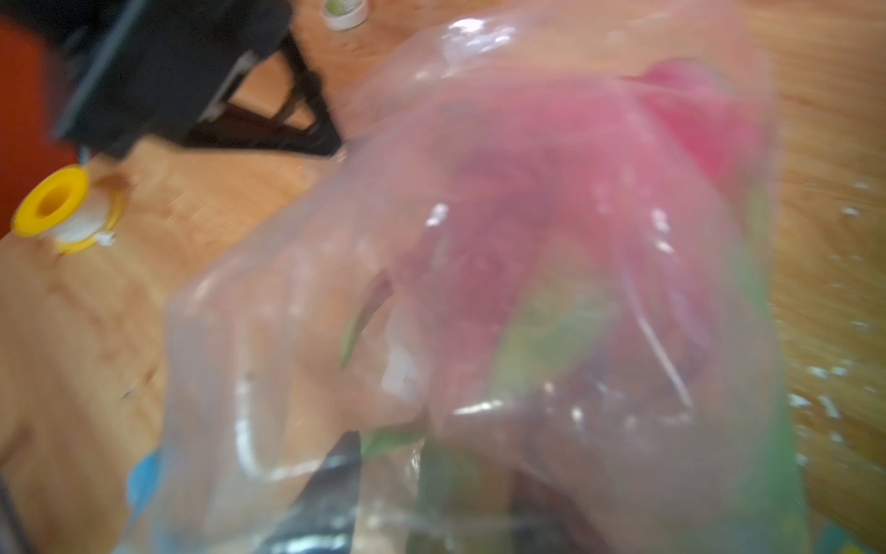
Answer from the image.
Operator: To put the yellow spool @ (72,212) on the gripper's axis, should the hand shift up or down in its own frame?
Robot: up
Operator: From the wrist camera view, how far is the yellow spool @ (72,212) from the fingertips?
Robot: roughly 31.9 cm
